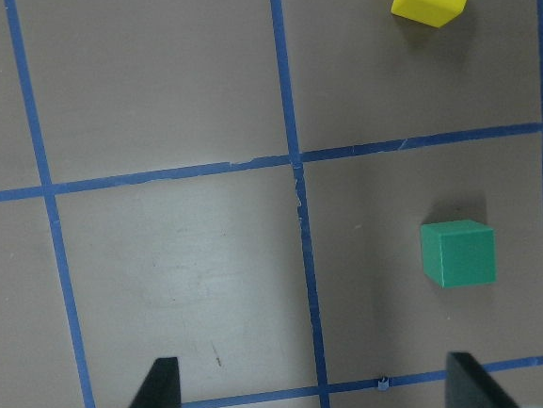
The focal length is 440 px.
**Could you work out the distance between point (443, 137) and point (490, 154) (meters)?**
0.049m

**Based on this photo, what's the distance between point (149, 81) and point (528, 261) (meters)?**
0.409m

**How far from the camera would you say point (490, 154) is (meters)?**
0.419m

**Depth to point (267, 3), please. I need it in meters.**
0.401m

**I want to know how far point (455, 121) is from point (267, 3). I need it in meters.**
0.208m

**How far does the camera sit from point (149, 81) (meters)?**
0.409m

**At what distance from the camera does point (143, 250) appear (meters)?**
0.429m

